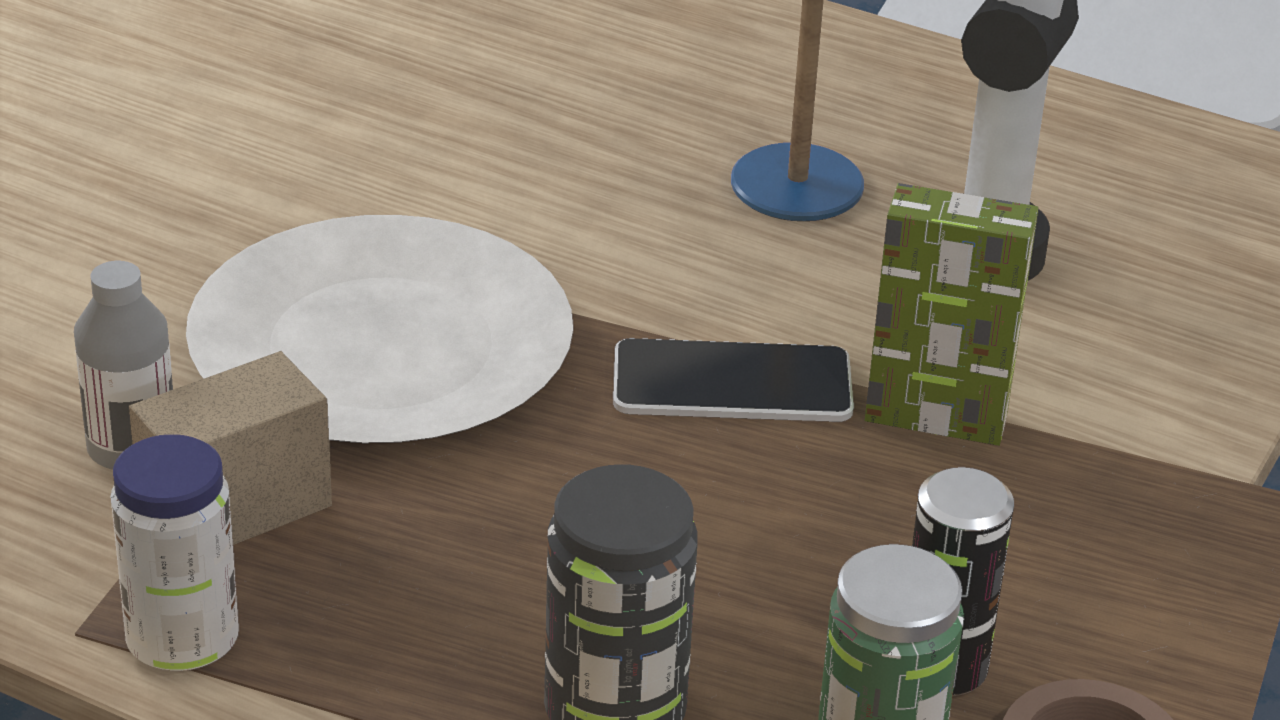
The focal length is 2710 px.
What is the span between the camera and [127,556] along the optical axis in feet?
4.95

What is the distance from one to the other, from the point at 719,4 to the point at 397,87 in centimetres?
29.1

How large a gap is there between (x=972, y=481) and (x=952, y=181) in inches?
21.15

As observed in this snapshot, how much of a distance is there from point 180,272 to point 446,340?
20.5 cm

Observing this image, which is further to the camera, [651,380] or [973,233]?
[651,380]

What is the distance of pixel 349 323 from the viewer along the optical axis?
1.83m

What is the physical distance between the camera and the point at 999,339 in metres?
1.70

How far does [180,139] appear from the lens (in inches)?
79.30

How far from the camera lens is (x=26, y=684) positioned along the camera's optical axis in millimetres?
1562

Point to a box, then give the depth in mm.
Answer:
(949, 312), 1701 mm

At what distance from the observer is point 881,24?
2.19 meters

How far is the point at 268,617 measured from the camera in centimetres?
159.7

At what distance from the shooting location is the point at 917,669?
143.8 cm

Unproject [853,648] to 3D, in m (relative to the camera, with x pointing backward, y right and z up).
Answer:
(-1.441, 0.114, -0.154)

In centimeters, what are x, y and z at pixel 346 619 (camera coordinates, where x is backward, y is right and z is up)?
(-159.8, -17.3, -15.3)

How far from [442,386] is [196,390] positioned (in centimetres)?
20.0

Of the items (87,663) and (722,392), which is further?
(722,392)

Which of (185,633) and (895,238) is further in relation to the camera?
(895,238)
